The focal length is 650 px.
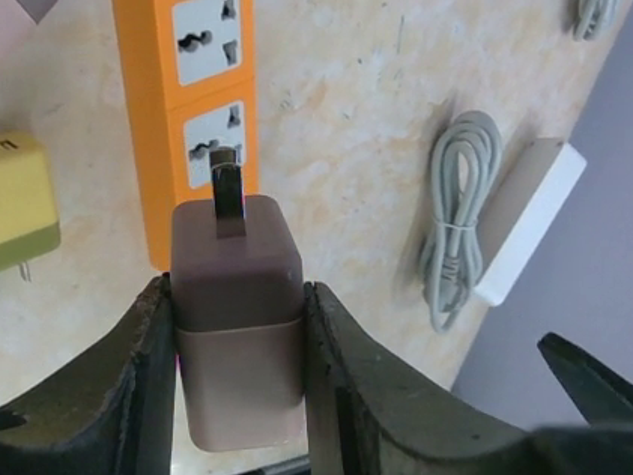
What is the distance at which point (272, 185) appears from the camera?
14.82 inches

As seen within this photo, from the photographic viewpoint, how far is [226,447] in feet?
0.463

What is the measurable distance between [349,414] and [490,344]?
2.507 feet

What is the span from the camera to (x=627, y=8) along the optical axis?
0.682 meters

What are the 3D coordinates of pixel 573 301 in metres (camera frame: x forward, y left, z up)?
(0.760, -0.281, -0.069)

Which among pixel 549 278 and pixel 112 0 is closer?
pixel 112 0

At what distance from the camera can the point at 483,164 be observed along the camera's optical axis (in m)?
0.470

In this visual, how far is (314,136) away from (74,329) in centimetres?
17.6

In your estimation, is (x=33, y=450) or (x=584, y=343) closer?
(x=33, y=450)

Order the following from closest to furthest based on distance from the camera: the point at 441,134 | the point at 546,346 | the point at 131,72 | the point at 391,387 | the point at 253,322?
the point at 391,387 < the point at 253,322 < the point at 546,346 < the point at 131,72 < the point at 441,134

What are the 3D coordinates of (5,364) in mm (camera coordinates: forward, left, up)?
(286, 143, -59)

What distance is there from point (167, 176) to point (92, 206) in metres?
0.040

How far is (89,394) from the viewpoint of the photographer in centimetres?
7.6

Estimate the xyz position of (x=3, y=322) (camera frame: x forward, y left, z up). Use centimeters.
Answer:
(27.5, 13.9, -3.8)

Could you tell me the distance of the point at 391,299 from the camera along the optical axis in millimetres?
559

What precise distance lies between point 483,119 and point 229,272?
1.293ft

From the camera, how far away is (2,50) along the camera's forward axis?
199 mm

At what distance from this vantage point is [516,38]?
52.7cm

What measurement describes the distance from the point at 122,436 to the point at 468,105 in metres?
0.490

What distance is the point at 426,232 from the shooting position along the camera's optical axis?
1.814 ft

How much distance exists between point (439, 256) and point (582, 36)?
0.236 meters

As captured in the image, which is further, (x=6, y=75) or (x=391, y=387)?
(x=6, y=75)

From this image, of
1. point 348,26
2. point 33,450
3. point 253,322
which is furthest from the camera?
point 348,26
